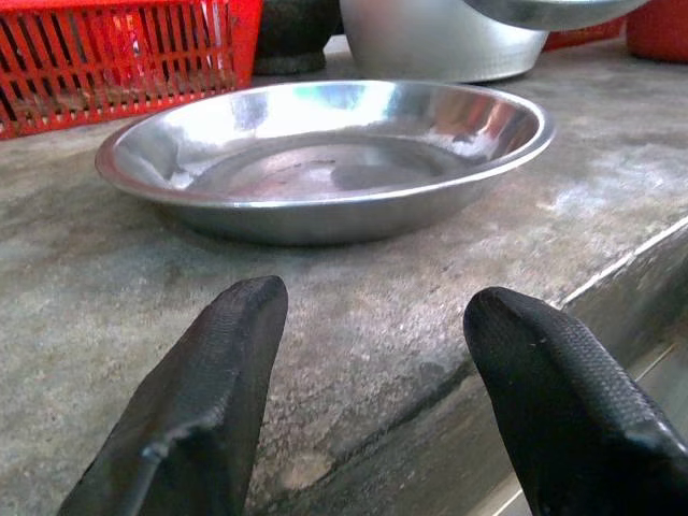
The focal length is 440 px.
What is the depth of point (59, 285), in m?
0.143
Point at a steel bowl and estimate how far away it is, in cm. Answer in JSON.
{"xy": [333, 161], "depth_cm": 22.8}
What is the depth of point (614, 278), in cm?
13.7
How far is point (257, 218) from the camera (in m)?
0.131
